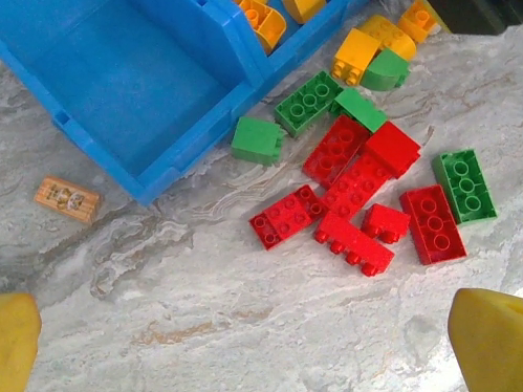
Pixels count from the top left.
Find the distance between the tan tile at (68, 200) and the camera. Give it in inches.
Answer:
Looking through the camera, the tan tile at (68, 200) is about 15.2 in away.
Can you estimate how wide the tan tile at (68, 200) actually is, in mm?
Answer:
The physical width of the tan tile at (68, 200) comes out to 28 mm.
